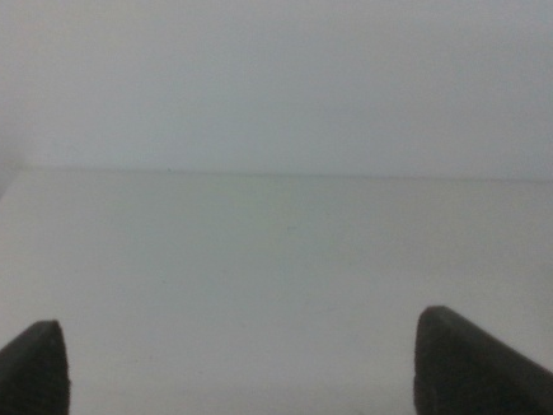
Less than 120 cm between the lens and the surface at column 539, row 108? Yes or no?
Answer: yes
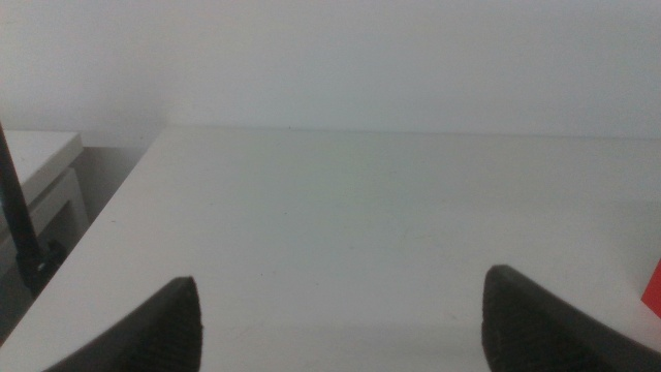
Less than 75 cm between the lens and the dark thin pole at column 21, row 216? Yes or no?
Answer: yes
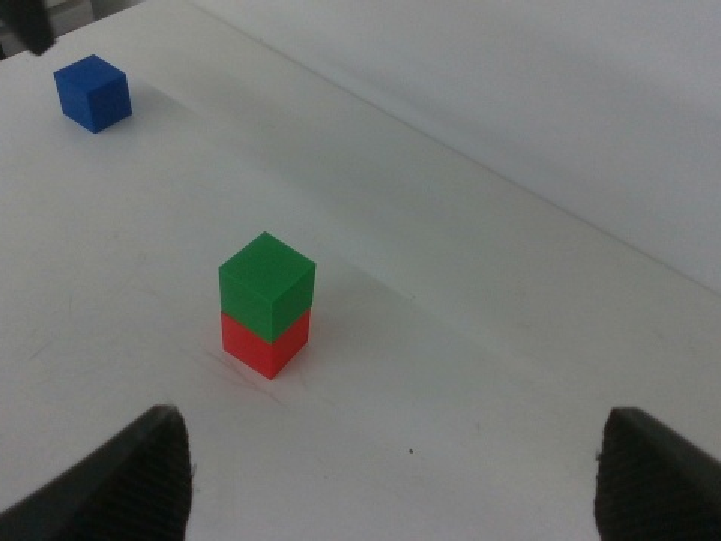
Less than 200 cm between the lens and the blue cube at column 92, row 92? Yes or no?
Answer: yes
